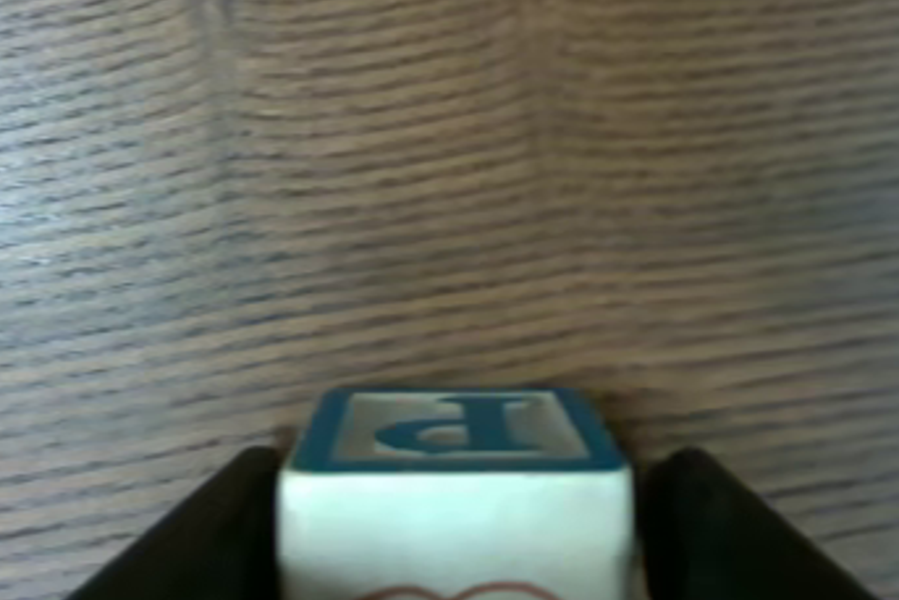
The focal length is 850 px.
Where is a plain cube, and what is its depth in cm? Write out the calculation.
Position in the image: (454, 530)
Edge pixels: (279, 524), (632, 524)
Span in pixels = 632 - 279 = 353 px
Actual span ≈ 3.0 cm
Depth = focal length · actual span / span in pixels = 850 · 3.0 / 353 = 7.2 cm
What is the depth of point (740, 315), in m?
0.102
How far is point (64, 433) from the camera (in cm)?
9.9
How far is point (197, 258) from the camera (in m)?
0.099
